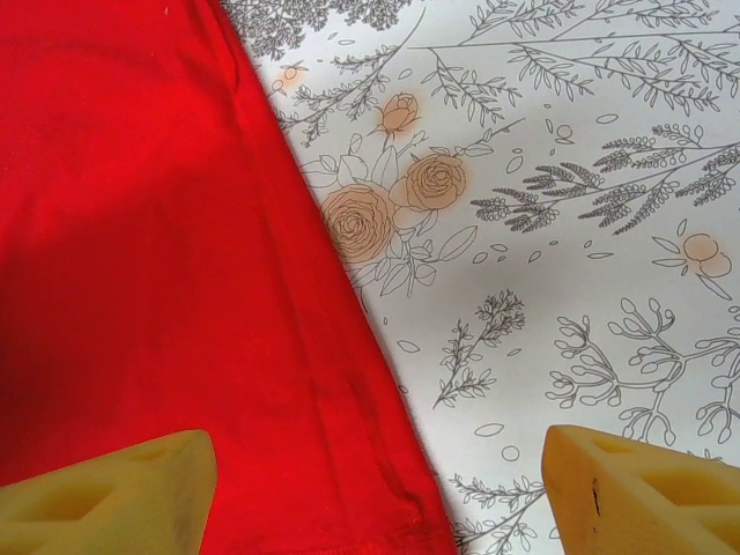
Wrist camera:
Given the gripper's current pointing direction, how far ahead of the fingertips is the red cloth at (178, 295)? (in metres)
about 0.135 metres
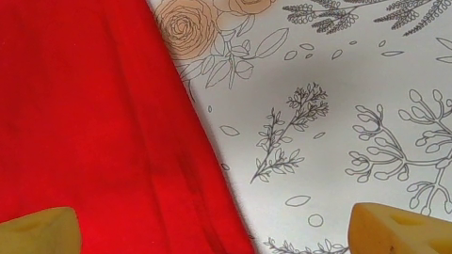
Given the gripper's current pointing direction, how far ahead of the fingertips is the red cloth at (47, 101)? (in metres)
about 0.120 metres
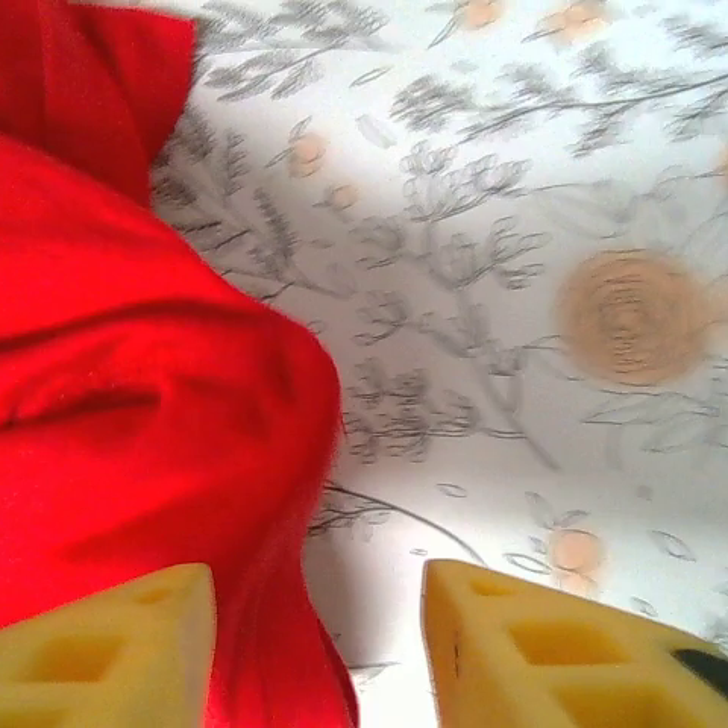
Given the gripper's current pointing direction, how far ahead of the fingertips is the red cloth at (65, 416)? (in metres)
about 0.072 metres
